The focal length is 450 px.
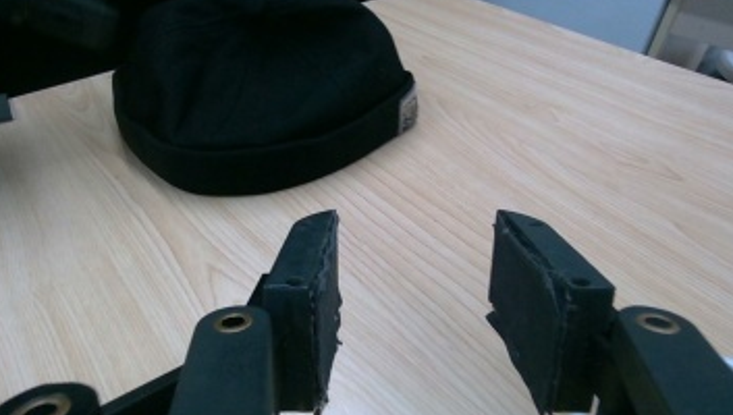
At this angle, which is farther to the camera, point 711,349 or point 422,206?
point 422,206

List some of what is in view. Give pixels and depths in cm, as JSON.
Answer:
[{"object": "small pale label", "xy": [410, 108], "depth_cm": 33.3}, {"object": "black cap", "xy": [260, 84], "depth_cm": 28.4}]

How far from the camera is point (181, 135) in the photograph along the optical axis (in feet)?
0.908

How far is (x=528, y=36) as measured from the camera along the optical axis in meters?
0.495

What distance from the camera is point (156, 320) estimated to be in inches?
8.69

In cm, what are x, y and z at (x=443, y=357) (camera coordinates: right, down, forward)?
(3.5, 6.9, 20.4)

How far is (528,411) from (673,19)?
136.6 centimetres

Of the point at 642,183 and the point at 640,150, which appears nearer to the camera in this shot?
the point at 642,183

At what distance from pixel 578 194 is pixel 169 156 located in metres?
0.260

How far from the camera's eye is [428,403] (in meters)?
0.188

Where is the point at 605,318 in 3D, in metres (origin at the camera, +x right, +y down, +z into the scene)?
(0.038, 0.018, 0.070)

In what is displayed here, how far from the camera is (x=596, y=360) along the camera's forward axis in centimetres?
7.1

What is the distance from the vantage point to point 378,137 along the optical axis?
1.050ft

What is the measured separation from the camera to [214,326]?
0.068m

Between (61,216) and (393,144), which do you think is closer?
(61,216)

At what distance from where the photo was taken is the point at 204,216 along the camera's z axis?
10.92 inches

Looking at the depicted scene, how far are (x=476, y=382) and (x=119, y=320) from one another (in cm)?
17.2

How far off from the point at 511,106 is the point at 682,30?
1141mm
